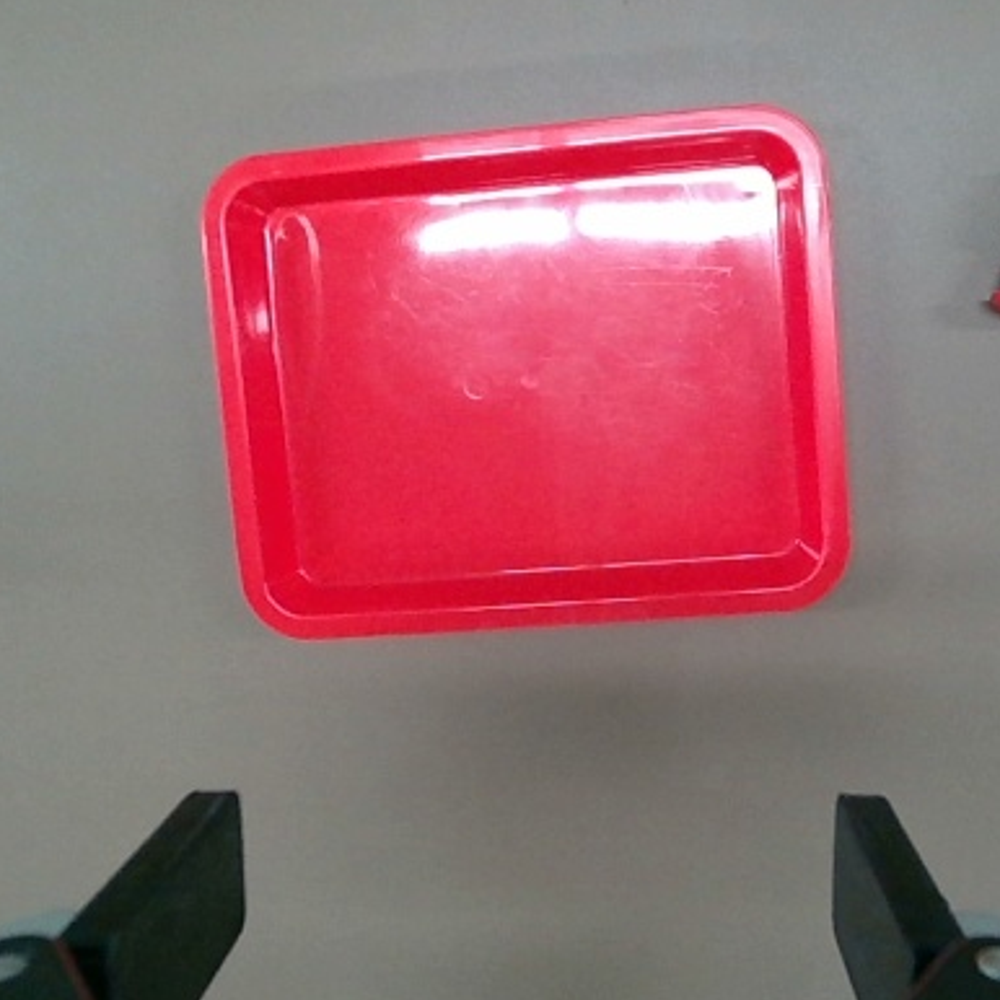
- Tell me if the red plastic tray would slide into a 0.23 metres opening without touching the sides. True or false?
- False
